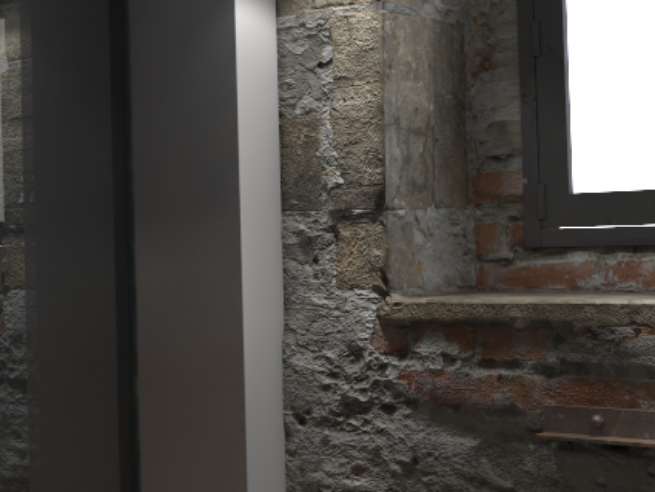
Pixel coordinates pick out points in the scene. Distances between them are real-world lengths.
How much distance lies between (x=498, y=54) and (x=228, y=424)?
1152 millimetres

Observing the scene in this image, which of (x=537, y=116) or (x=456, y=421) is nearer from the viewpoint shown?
(x=456, y=421)

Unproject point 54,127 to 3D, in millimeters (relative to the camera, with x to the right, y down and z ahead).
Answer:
(-675, -294, 3352)

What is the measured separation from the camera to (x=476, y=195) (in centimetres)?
352

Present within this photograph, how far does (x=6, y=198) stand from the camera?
10.6 feet

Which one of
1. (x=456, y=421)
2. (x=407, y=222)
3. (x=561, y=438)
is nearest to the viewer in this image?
(x=561, y=438)

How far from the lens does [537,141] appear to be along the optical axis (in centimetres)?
341

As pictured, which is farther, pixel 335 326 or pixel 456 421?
pixel 335 326

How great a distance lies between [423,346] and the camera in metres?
3.17

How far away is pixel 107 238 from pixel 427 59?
0.93m

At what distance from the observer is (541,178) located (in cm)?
340

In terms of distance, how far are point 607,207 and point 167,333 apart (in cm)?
114

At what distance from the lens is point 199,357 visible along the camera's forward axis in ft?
11.2

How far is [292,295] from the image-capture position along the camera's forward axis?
343cm

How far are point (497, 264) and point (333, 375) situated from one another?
518 millimetres

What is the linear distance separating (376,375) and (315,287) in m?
0.28

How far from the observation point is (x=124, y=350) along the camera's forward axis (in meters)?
3.53

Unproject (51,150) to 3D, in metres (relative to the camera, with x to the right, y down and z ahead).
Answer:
(-0.68, -0.24, 3.34)

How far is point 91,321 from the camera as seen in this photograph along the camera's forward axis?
344cm

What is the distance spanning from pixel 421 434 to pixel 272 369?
44 centimetres

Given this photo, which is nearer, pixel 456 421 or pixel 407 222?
pixel 456 421

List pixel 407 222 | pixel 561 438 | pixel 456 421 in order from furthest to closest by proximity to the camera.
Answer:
pixel 407 222 → pixel 456 421 → pixel 561 438

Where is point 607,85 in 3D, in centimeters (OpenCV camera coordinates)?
(68, -39, 332)
